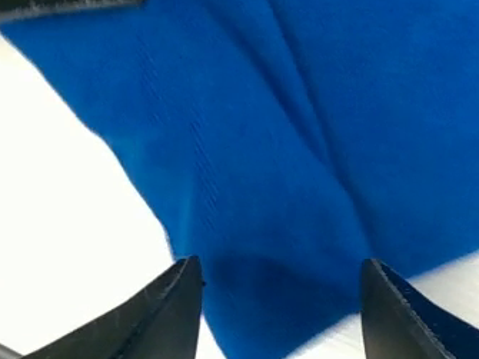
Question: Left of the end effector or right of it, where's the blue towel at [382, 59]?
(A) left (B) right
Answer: (B)

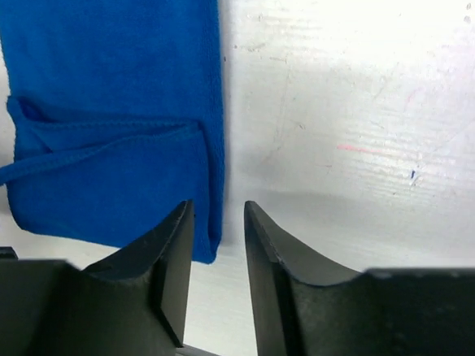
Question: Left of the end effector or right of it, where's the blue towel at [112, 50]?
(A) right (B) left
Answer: (B)

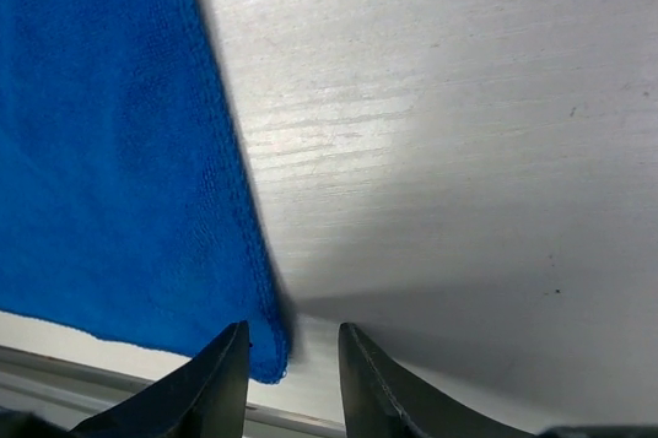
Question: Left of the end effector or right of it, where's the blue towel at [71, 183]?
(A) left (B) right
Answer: (A)

